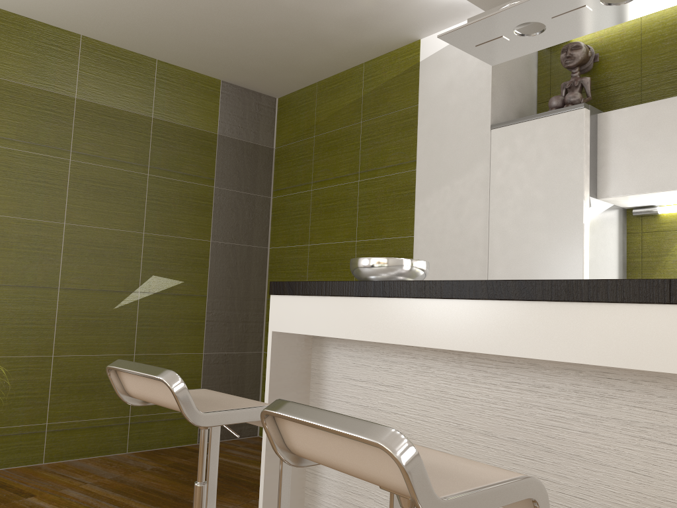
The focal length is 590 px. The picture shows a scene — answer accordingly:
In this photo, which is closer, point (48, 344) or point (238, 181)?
point (48, 344)

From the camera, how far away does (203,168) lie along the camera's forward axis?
441cm

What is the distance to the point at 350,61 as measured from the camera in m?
4.08

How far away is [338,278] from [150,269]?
4.32ft

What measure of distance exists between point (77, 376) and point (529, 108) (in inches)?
129

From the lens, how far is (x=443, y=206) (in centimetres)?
344

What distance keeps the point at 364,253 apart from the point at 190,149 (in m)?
1.55

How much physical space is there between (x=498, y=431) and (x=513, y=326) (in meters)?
0.42

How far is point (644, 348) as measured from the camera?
1253 mm

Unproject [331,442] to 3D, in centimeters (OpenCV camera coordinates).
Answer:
(-1, 34, 107)

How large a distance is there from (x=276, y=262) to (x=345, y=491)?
266cm

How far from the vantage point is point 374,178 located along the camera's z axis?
12.8 ft

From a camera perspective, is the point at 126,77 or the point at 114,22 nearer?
the point at 114,22

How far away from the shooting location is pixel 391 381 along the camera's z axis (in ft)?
6.81

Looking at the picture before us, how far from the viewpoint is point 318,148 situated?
4404 mm

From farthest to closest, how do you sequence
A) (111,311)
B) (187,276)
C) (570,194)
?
(187,276)
(111,311)
(570,194)

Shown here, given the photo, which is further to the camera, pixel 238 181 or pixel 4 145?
pixel 238 181

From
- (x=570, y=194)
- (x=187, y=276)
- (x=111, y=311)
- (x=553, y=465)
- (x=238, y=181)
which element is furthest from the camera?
(x=238, y=181)

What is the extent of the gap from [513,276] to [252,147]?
8.20ft

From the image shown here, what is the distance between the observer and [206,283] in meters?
4.39

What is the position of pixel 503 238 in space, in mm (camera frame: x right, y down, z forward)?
(876, -83, 3114)

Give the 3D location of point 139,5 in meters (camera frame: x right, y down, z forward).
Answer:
(-1.17, -1.46, 3.44)

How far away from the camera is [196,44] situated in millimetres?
3931
